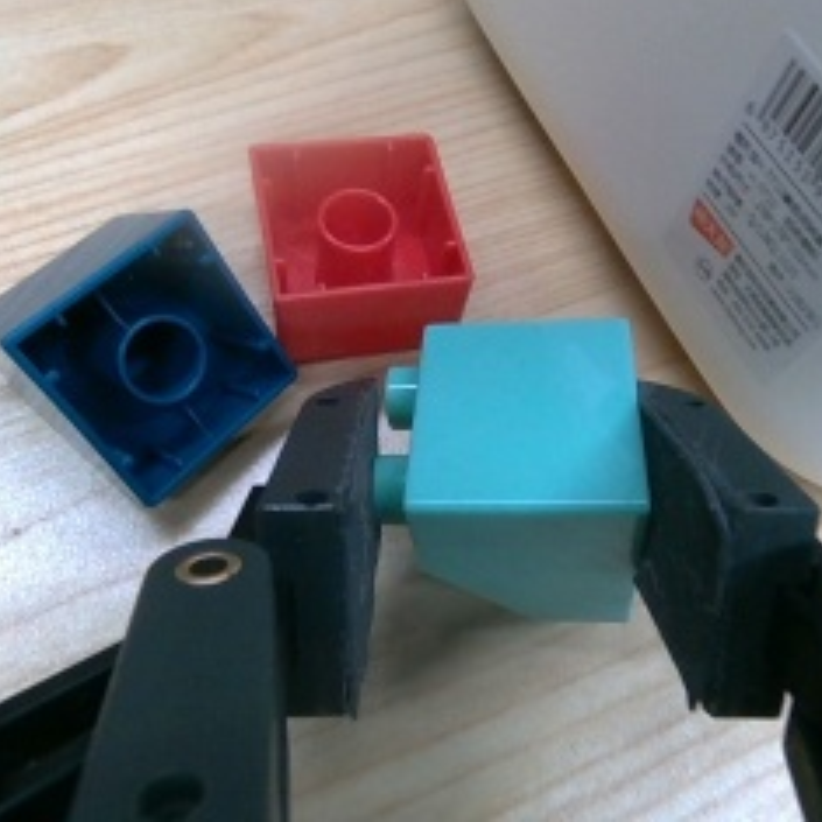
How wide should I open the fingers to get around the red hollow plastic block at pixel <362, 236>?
3.4 cm
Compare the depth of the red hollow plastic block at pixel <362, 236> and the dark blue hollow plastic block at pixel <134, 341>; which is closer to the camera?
the dark blue hollow plastic block
